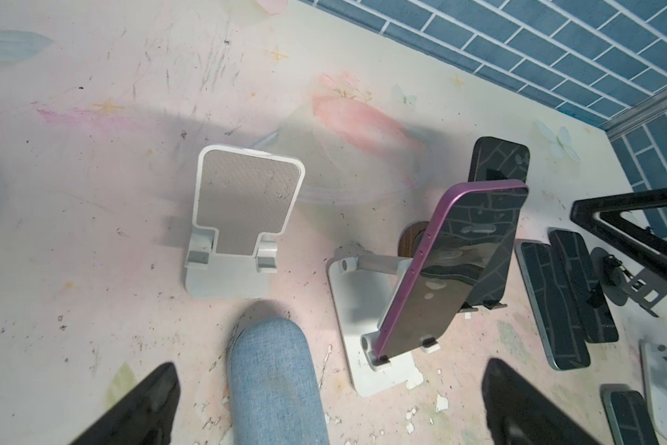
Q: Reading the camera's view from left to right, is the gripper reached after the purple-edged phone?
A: no
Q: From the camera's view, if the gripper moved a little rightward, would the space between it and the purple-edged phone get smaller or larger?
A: smaller
